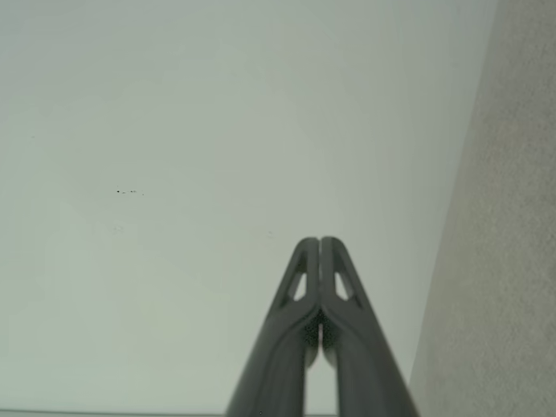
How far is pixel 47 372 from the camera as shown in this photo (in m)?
1.005

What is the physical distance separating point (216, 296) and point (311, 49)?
1.716ft

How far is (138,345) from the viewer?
3.071 feet

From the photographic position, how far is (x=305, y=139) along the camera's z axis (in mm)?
626

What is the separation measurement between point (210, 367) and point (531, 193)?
900 millimetres

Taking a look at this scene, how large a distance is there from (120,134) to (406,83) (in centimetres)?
45.2

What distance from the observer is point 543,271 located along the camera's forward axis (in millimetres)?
214

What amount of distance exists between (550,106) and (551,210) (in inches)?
2.39

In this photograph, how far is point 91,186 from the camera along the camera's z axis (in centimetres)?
71.6

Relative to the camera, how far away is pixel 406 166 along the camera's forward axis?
0.631 metres

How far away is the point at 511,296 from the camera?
9.88 inches

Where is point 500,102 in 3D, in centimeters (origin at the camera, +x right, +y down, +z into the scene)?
(16.6, -8.0, 27.9)

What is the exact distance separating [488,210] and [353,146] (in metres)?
0.347

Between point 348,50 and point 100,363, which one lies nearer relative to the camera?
point 348,50

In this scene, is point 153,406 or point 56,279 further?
point 153,406

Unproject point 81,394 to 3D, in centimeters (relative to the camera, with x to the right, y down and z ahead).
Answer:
(-50.2, 47.6, 101.5)

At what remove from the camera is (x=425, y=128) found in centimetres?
59.5

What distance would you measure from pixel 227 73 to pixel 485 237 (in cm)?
43.2

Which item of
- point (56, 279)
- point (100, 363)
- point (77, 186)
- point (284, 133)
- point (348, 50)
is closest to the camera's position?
point (348, 50)

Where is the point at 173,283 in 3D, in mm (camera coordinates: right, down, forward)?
(-216, 154, 825)

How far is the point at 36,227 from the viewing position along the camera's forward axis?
30.54 inches

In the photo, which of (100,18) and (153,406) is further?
(153,406)

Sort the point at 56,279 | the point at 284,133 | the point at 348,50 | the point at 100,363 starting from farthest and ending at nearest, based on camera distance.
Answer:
1. the point at 100,363
2. the point at 56,279
3. the point at 284,133
4. the point at 348,50
